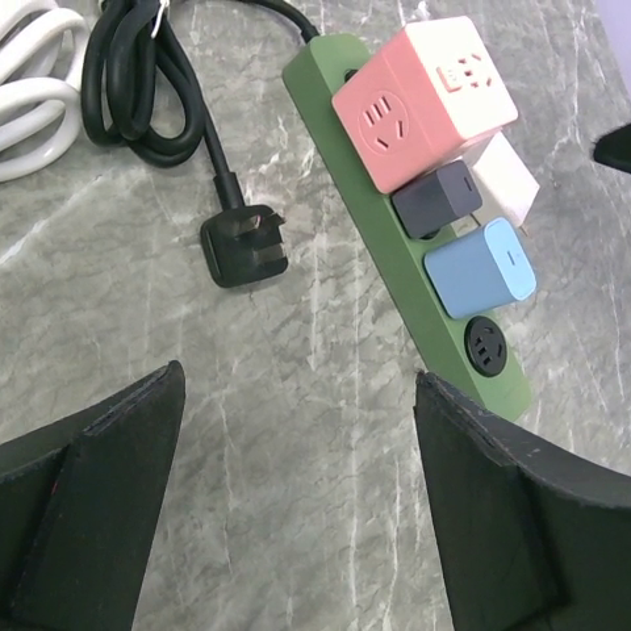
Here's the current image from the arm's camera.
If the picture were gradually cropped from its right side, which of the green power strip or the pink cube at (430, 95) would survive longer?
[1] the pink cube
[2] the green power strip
2
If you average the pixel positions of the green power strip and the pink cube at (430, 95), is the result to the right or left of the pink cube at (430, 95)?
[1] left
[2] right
1
